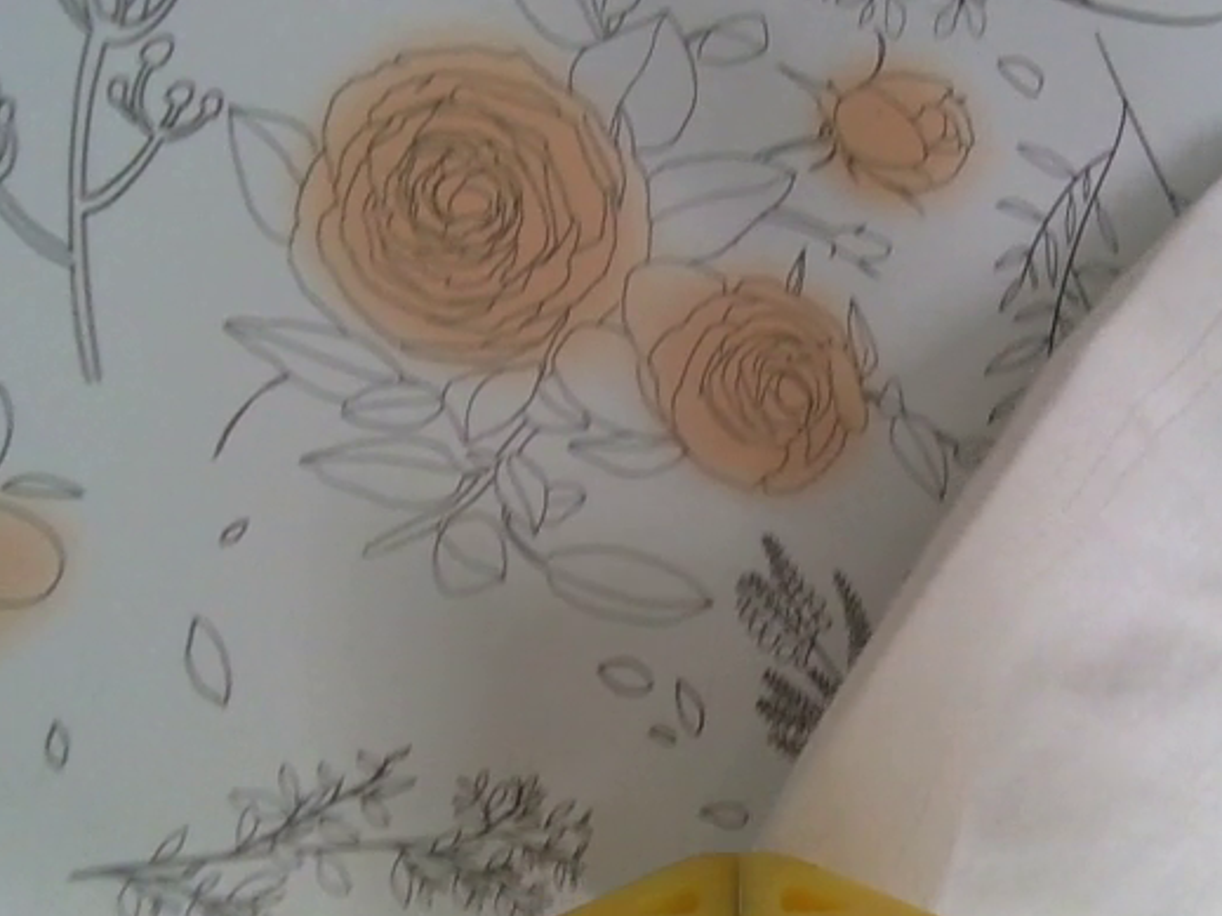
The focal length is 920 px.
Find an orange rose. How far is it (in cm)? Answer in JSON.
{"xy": [474, 213], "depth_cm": 11.0}
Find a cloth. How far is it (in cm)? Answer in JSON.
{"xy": [1145, 735], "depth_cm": 12.6}
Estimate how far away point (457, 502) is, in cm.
10.9
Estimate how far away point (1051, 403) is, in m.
0.121
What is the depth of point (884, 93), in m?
0.121
